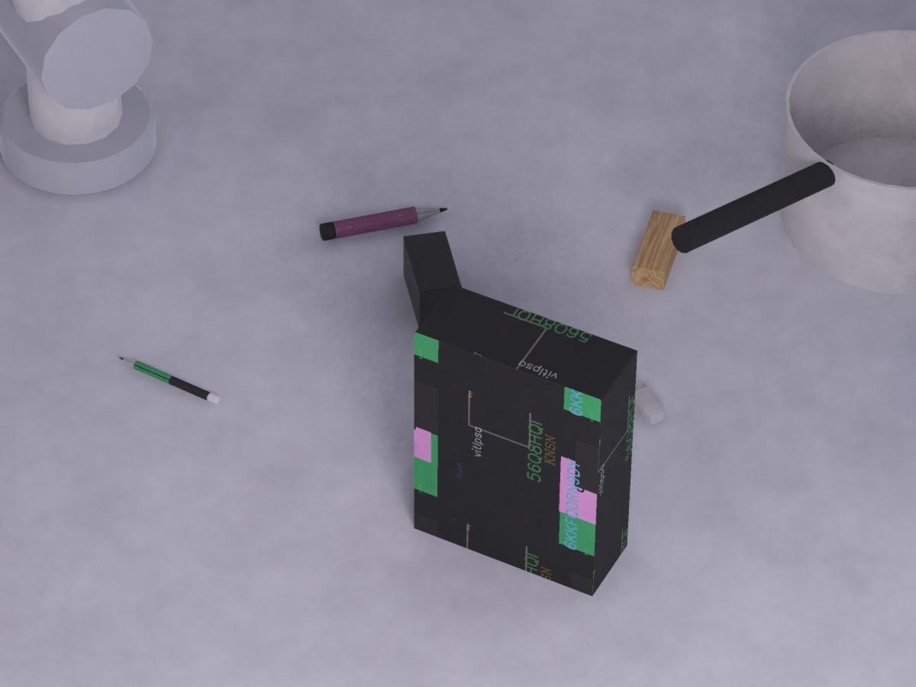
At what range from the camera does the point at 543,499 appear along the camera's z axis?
9.857ft

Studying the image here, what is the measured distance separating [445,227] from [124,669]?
1.775 ft

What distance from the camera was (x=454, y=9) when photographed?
3555 millimetres

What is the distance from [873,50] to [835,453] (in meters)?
0.39

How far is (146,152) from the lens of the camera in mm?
3386

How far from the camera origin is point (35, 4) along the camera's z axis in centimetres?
326.0

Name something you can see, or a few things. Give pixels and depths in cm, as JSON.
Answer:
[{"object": "block", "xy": [656, 251], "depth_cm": 329.9}, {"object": "box", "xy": [523, 438], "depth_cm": 297.3}]

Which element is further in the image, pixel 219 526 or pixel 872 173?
pixel 872 173

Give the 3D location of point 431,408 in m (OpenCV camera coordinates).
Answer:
(-0.019, 0.048, 3.001)

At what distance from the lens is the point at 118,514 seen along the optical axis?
310.6 centimetres

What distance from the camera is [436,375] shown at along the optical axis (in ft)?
9.76

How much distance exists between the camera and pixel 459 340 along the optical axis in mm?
2952

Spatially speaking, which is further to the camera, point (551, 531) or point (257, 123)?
point (257, 123)

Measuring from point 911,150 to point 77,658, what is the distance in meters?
0.88

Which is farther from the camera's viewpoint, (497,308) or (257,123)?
(257,123)

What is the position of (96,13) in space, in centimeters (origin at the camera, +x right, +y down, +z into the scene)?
(-28.9, -26.4, 326.0)

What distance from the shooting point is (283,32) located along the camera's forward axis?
353.0cm

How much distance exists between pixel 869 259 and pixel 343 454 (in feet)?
1.51
